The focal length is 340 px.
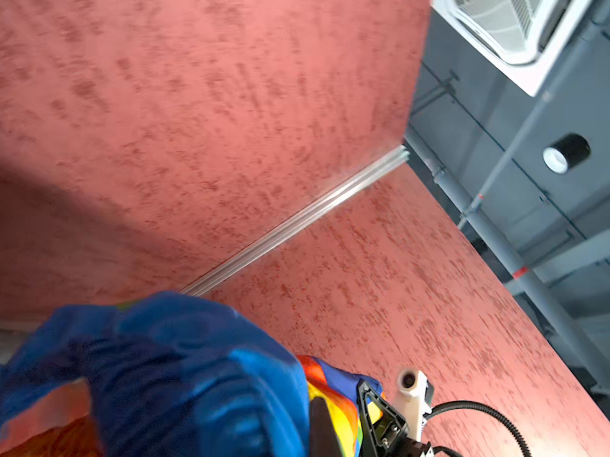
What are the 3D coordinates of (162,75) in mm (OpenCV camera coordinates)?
(-177, -178, 414)

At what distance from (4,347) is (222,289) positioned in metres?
0.48

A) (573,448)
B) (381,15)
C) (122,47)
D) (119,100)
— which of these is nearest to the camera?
(122,47)

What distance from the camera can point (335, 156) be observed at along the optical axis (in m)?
0.80

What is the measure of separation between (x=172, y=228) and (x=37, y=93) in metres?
0.36

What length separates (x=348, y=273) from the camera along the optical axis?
36.22 inches

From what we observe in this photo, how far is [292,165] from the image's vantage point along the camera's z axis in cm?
72.7

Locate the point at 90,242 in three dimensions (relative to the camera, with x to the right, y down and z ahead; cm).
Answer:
(-38.4, 2.4, 60.0)

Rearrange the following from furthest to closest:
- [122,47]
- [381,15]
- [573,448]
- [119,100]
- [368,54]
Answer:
[573,448]
[368,54]
[381,15]
[119,100]
[122,47]

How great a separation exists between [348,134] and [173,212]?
1.315ft

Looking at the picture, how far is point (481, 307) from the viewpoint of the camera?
83.0cm

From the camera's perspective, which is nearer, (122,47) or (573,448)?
(122,47)

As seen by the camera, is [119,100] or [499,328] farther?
[499,328]

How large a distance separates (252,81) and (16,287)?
1.772 ft

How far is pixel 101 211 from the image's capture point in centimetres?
55.0

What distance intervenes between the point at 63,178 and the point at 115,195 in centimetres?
8.4

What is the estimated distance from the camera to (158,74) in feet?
1.35

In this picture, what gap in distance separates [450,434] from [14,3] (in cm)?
98.5

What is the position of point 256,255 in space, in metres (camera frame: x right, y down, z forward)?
(-0.141, 0.073, 0.978)

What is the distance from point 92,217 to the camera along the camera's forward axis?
1.808ft

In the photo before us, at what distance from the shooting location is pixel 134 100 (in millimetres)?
423

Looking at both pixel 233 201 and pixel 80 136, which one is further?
pixel 233 201

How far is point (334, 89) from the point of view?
0.60 metres
